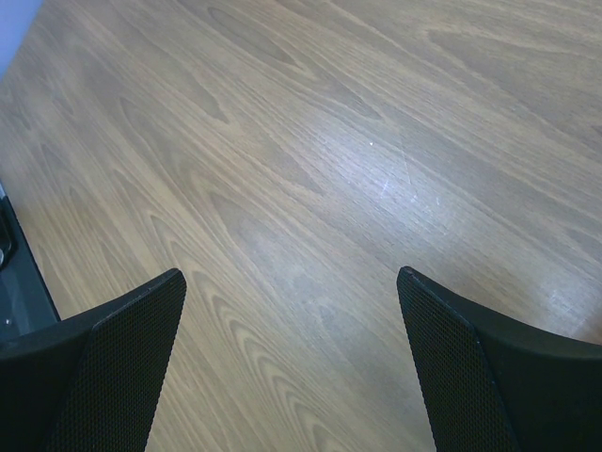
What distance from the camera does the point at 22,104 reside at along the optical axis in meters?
0.598

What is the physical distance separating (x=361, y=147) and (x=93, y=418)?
248 millimetres

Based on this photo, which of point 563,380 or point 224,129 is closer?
point 563,380

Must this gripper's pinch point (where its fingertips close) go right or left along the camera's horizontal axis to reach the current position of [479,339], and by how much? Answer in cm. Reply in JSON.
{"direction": "right", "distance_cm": 4.5}

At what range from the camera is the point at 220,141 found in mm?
363

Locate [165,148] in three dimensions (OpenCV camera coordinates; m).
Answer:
(-0.152, -0.087, 0.402)

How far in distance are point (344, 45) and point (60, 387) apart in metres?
0.315

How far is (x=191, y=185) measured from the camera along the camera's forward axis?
37.3 centimetres

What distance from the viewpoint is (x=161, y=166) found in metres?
0.401

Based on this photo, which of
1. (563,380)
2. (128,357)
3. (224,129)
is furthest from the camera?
(224,129)

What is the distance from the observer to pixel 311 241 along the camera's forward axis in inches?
11.64

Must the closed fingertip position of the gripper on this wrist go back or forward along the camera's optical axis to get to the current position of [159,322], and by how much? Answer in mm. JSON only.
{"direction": "back", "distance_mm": 25}

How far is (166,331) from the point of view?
130mm

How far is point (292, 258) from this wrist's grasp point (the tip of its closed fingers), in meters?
0.153

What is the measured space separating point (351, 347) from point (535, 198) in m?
0.156

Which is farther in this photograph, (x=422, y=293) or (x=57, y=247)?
(x=57, y=247)

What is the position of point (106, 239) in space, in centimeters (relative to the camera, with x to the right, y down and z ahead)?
(-22.8, 1.4, 42.6)

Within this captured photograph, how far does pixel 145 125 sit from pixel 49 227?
0.682 ft

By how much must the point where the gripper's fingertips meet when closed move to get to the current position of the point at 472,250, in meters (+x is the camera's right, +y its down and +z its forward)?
(0.115, -0.005, 0.089)

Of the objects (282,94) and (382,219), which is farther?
(282,94)

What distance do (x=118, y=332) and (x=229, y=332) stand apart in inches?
9.12

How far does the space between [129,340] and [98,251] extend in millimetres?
379

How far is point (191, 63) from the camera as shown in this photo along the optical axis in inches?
16.00

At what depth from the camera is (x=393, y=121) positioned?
27.9 cm

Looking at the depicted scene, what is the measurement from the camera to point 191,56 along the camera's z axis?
40.8cm

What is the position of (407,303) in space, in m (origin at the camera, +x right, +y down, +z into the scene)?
(0.039, 0.028, 0.138)

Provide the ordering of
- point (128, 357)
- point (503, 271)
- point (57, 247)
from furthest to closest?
point (57, 247), point (503, 271), point (128, 357)
